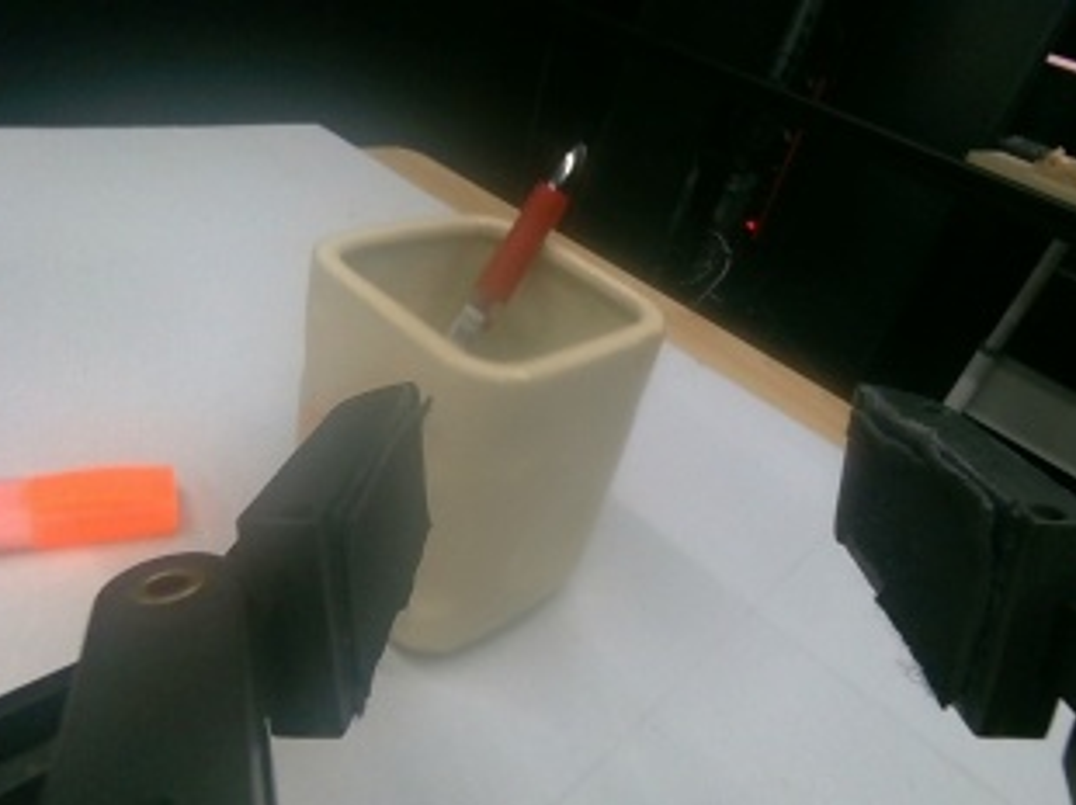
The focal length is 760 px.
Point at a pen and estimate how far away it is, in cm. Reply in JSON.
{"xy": [518, 261], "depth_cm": 23.3}
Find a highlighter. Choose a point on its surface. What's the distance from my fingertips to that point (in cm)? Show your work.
Where the fingertips would meet: pixel (634, 473), depth: about 11.2 cm
Highlighter: pixel (5, 515), depth: about 22.0 cm
Forward = object depth - fingertip depth = 22.0 - 11.2 = 10.8 cm
Right of the fingertips: about -17.6 cm
Down from the fingertips: about 2.0 cm
Total distance = sqrt(forward^2 + right^2 + down^2) = sqrt(10.8^2 + (-17.6)^2 + 2.0^2) = 20.7 cm
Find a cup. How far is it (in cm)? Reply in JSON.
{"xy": [484, 431], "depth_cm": 17.9}
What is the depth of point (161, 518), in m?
0.240
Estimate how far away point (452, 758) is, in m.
0.210
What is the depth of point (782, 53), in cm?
175.3
